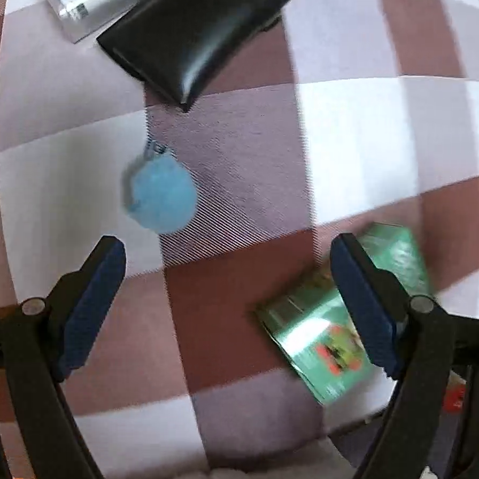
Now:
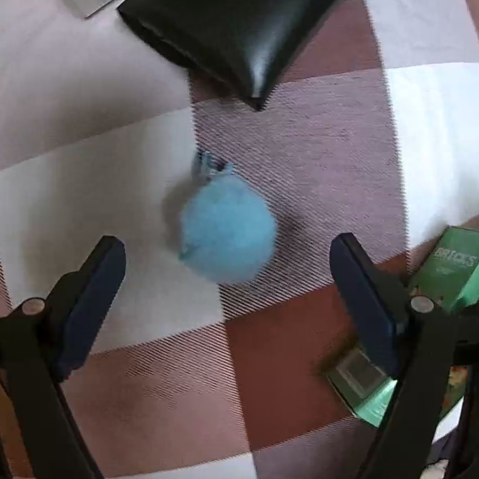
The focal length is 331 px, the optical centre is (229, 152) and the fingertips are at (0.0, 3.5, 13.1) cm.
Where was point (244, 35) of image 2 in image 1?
[179, 60]
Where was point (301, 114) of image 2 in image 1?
[226, 117]
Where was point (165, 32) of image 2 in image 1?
[127, 57]
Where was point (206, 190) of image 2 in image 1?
[149, 165]
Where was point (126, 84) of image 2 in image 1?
[101, 91]
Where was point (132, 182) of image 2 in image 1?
[101, 160]
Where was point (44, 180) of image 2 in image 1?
[39, 158]
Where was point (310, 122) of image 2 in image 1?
[233, 123]
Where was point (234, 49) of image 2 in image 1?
[172, 70]
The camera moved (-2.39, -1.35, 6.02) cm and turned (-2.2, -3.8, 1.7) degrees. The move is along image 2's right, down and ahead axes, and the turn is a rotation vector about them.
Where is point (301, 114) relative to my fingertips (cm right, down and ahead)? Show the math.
In image 1: (226, 117)
Lens distortion: small
Without the rotation = (226, 117) rotated by (2.2, 3.8, -1.7) degrees = (247, 104)
Disparity in x = 247 − 301 = -54 px
Pixels from centre = 247 − 229 = 18 px
Depth = (focal length × move right − pixels from centre × move ahead) / disparity = (331 × (-2.39) − 18 × 6.02) / (-54) = (-791.09 − 108.36) / (-54) = -899.45 / (-54) = 16.7 cm
Right of the camera = (x − centre x) × depth / focal length = (301 − 229) × 16.7 / 331 = 3.6 cm
Down from the camera = (y − centre y) × depth / focal length = (114 − 152) × 16.7 / 331 = -1.9 cm
From the fingertips = (right, down, depth) − fingertips = (3.6, -1.9, 16.7) − (0.0, 3.5, 13.1) = (3.6, -5.4, 3.6) cm
Between the fingers? no
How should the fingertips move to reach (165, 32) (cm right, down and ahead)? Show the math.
In image 1: (127, 57)
Lens distortion: too large to triangulate
Estimated depth ≈ 12.2 cm
Right of the camera ≈ -2.5 cm
Down from the camera ≈ -4.7 cm
From the fingertips = (right, down, depth) − fingertips = (-2.5, -4.7, 12.2) − (0.0, 3.5, 13.1) = (-2.5, -8.2, -0.9) cm
Between the fingers? no
